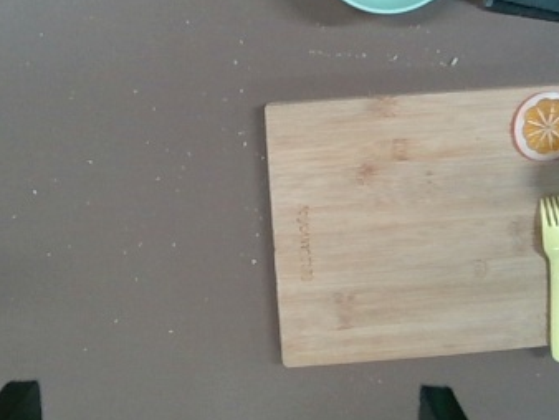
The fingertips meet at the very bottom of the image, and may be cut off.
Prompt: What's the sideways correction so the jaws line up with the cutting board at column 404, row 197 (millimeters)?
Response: Right by 120 millimeters.

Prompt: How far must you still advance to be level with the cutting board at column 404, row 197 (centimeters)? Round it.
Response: 38 centimeters.

